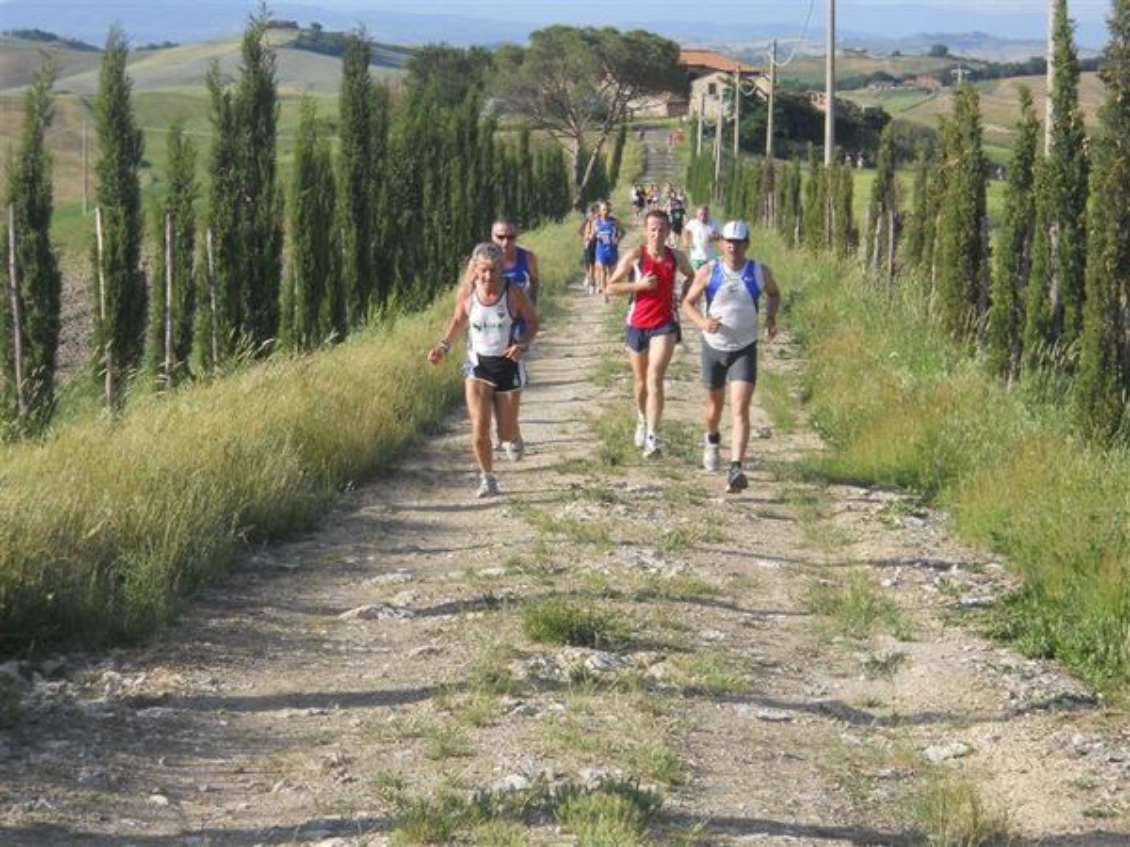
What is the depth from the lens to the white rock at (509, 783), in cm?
622.7
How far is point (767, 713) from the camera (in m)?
7.430
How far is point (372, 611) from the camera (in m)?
8.867
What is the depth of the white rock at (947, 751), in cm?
705.1
